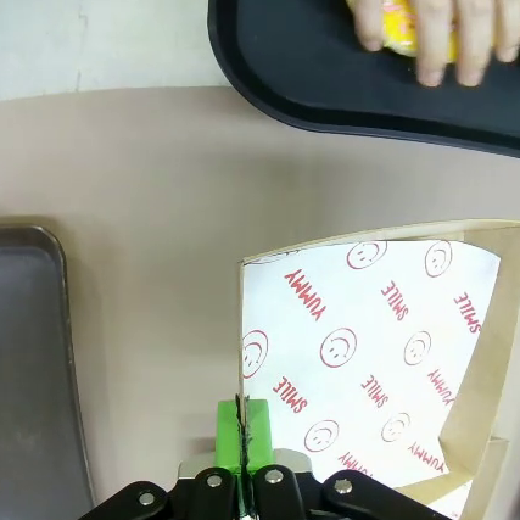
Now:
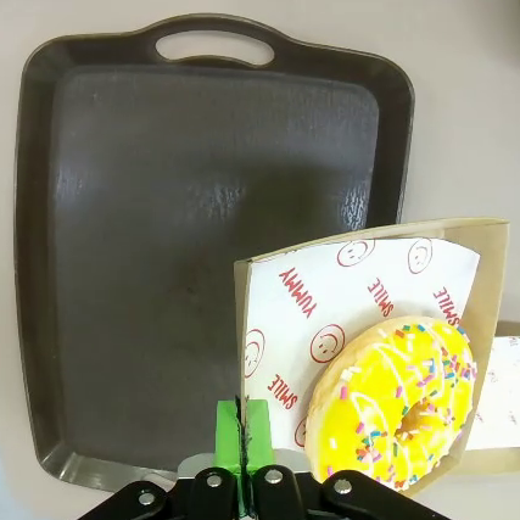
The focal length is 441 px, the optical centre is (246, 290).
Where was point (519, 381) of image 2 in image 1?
hidden
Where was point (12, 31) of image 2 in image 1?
out of view
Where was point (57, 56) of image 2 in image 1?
out of view
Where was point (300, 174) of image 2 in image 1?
[7, 330]
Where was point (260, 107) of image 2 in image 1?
out of view
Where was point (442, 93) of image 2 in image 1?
[116, 235]
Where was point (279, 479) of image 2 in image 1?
on the gripper
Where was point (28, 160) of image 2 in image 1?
out of view
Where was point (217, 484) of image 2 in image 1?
on the gripper
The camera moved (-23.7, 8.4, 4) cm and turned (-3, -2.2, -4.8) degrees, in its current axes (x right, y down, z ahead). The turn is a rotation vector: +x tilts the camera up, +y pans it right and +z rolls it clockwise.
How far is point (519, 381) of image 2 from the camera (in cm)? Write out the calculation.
Same point in image 1: hidden, so can't triangulate
Depth by eye ≈ 36.4 cm
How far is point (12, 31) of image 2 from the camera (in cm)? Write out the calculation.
Same point in image 1: out of view, so can't triangulate
Depth by eye ≈ 28.5 cm
